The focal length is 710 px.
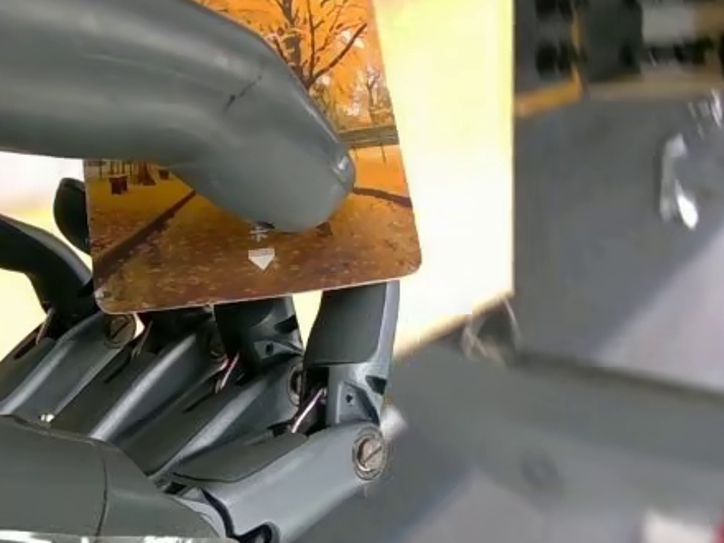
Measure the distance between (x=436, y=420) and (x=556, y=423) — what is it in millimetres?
284

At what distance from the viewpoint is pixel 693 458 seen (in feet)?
4.029

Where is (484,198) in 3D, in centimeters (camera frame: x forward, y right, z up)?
(57.6, 9.7, 5.8)

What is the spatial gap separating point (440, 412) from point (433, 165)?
1.126 m

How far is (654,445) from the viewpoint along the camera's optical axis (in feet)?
4.209

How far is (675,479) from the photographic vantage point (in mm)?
1244

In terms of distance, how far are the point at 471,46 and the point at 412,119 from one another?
86mm

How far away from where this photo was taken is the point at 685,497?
1246 mm

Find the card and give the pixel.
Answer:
(252, 264)

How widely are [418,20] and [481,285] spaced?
0.222 meters

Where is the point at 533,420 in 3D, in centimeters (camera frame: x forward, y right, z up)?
(142.6, 34.2, -29.9)

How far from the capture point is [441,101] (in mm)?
510

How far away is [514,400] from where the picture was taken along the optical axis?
1.493 meters

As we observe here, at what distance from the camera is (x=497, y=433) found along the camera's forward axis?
57.91 inches

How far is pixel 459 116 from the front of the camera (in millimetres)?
529
